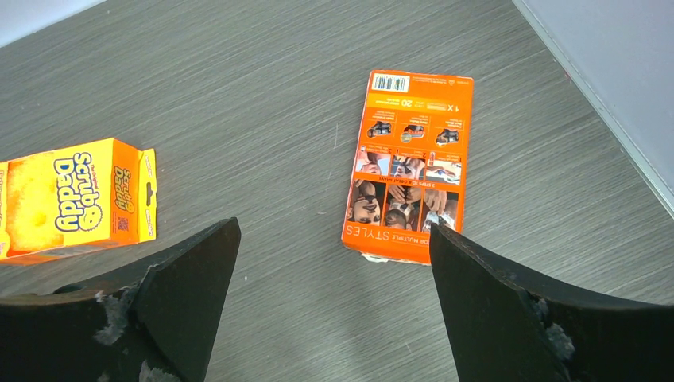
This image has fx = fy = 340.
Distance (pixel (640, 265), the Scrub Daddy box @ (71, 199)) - 52.2 cm
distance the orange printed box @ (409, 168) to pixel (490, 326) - 23.1 cm
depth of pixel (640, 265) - 29.2 cm
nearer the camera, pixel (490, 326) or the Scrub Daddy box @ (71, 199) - pixel (490, 326)
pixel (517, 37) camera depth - 36.2 cm
